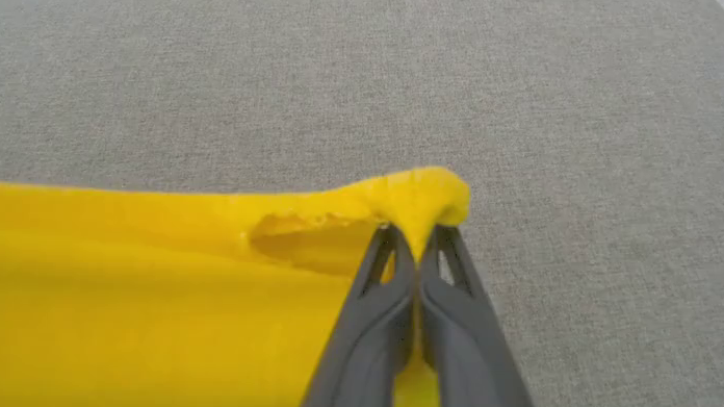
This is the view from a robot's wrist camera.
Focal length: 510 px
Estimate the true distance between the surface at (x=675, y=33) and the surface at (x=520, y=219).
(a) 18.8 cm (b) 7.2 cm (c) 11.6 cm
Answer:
(a)
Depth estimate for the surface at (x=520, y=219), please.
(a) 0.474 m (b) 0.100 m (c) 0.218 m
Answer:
(c)
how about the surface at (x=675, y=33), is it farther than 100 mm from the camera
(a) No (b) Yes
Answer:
(b)
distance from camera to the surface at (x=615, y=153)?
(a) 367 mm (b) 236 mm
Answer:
(b)
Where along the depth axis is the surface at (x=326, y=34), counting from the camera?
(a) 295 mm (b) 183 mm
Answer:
(a)
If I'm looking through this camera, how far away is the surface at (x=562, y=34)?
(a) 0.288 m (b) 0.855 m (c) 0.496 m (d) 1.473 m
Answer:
(a)
